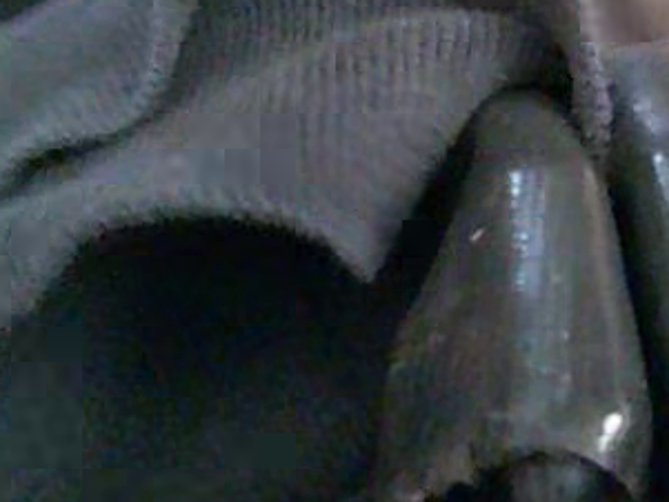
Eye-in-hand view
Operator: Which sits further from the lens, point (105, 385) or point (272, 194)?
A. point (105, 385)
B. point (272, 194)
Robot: A
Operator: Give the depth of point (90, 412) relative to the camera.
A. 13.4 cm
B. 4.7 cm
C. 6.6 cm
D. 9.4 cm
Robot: D
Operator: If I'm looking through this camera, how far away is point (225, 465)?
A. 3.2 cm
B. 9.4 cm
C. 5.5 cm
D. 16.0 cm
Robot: B
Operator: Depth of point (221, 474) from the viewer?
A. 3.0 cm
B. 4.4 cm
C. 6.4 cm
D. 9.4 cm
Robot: D
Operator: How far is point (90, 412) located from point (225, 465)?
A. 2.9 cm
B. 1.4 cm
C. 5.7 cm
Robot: B
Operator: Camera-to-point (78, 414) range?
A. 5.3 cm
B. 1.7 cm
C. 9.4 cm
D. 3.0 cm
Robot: C
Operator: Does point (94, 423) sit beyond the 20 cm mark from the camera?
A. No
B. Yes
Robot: A
